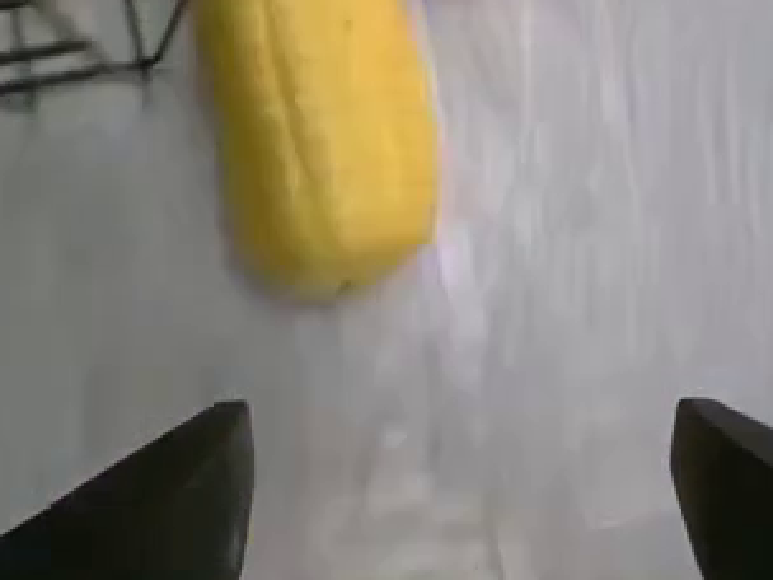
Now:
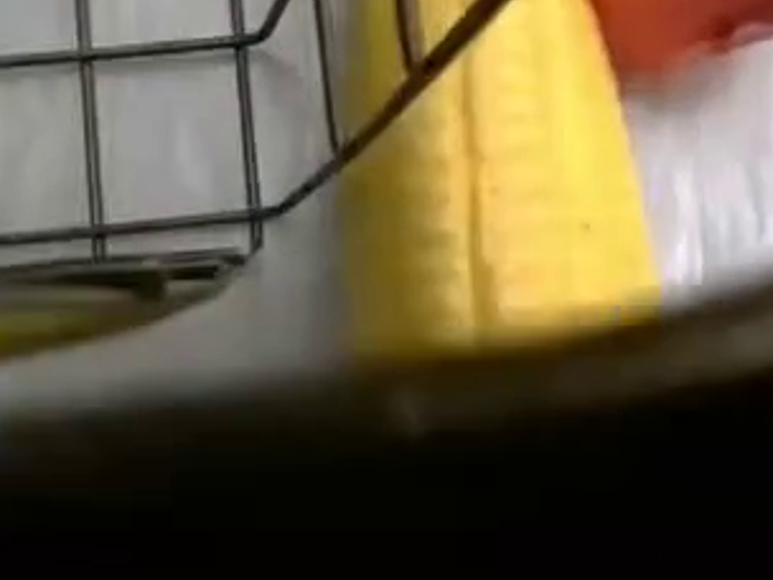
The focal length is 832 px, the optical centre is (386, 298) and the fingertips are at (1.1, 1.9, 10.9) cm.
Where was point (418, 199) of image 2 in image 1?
[240, 26]
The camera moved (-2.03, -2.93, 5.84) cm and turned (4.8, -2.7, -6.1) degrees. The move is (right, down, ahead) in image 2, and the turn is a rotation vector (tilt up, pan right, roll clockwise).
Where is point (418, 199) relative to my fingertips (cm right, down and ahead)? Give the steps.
Match in image 1: (240, 26)
Lens distortion: small
With the camera's turn undone = (240, 26) rotated by (-4.8, 2.7, 6.1) degrees = (308, 91)
Disparity in x = 308 - 418 = -110 px
Pixels from centre = 308 - 386 = -78 px
Depth = (focal length × move right - pixels from centre × move ahead) / disparity = (832 × (-2.03) - (-78) × 5.84) / (-110) = (-1688.96 - (-455.52)) / (-110) = -1233.44 / (-110) = 11.2 cm
Right of the camera = (x - centre x) × depth / focal length = (418 - 386) × 11.2 / 832 = 0.4 cm
Down from the camera = (y - centre y) × depth / focal length = (199 - 298) × 11.2 / 832 = -1.3 cm
From the fingertips = (right, down, depth) - fingertips = (0.4, -1.3, 11.2) - (1.1, 1.9, 10.9) = (-0.7, -3.2, 0.3) cm
Between the fingers? no
